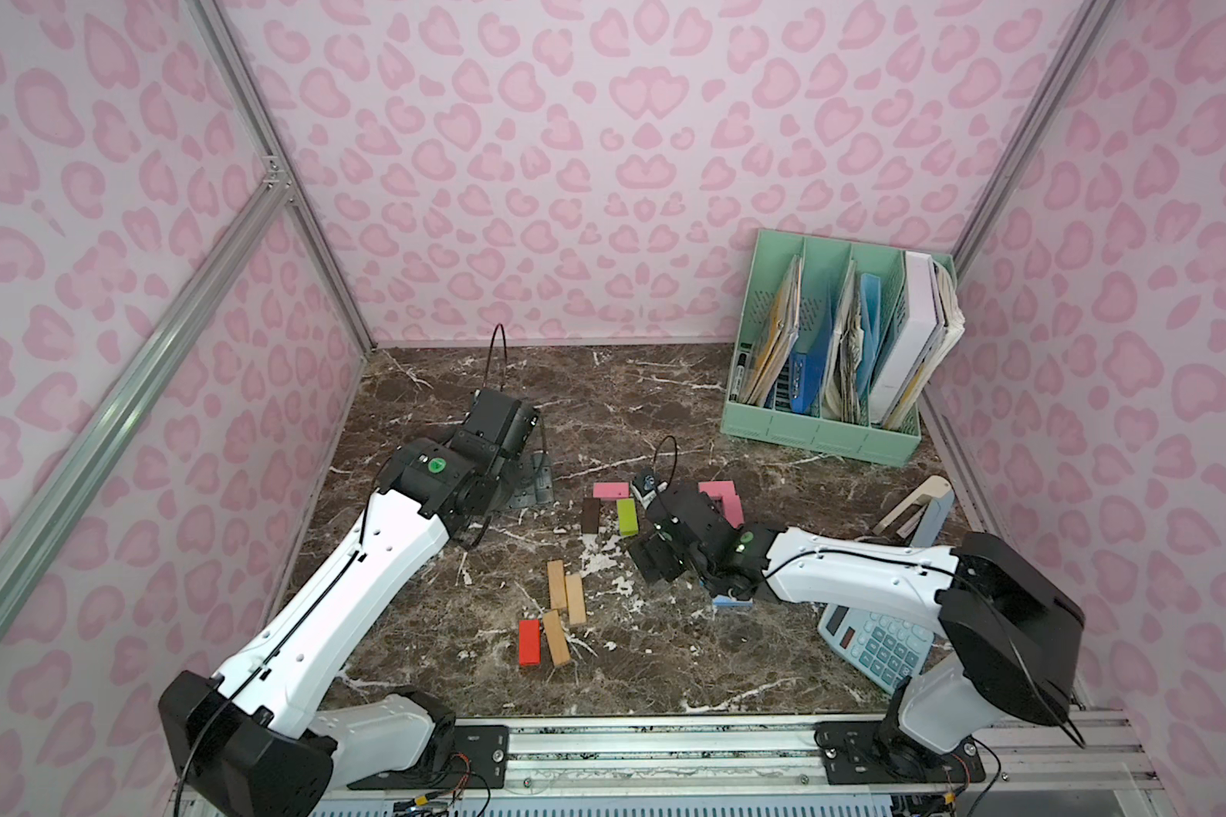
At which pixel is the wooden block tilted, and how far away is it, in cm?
(574, 586), 89.4 cm
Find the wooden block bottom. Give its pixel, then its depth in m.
(558, 646), 0.832 m
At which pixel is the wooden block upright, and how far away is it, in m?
(555, 571), 0.906 m
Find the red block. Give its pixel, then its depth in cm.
(529, 633), 85.3 cm
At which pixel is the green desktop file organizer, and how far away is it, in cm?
(836, 346), 93.2 cm
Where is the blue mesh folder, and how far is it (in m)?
(806, 373), 1.172 m
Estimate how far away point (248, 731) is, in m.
0.379
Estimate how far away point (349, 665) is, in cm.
82.8
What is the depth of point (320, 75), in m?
0.865
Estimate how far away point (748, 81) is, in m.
0.885
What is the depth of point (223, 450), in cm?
84.2
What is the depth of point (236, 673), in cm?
40.4
